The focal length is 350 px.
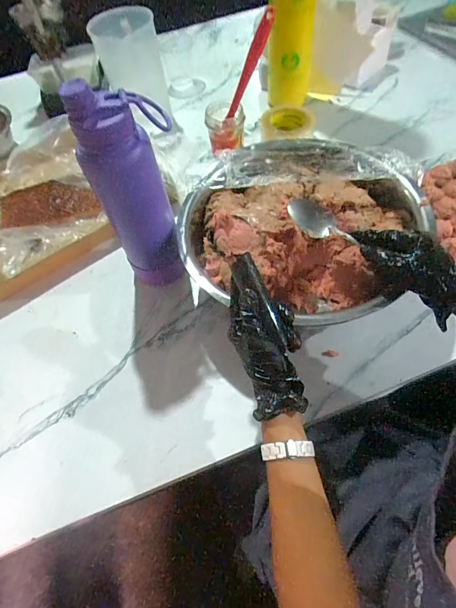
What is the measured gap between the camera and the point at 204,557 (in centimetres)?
88.3

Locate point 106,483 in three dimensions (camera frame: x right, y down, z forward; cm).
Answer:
(-15.0, 22.2, 43.8)

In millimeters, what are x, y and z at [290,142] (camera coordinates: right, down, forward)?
(106, -272, 596)

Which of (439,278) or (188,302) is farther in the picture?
(188,302)

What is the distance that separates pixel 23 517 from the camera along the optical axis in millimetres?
424

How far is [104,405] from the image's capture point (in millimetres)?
491

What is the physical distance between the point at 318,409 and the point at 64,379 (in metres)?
0.360

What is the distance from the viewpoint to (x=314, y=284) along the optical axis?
0.543 m

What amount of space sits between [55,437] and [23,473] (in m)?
0.052

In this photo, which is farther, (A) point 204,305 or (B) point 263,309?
(A) point 204,305

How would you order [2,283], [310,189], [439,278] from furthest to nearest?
[2,283] > [310,189] > [439,278]

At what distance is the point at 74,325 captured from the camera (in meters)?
0.569

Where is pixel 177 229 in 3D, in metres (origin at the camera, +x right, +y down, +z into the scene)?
(-0.074, -0.110, 0.525)

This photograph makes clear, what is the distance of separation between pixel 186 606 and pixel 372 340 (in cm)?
81.3

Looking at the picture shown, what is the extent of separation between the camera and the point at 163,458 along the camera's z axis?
45.0 cm

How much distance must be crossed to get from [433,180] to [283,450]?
557 mm

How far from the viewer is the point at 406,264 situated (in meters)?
0.381

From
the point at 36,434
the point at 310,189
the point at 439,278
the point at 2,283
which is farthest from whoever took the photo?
the point at 2,283

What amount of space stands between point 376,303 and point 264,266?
0.487 ft

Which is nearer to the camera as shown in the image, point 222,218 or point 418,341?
point 222,218

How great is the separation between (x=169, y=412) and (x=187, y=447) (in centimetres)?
5.3

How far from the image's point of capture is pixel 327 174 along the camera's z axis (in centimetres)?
54.5

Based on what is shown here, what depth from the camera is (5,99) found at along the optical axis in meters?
0.934
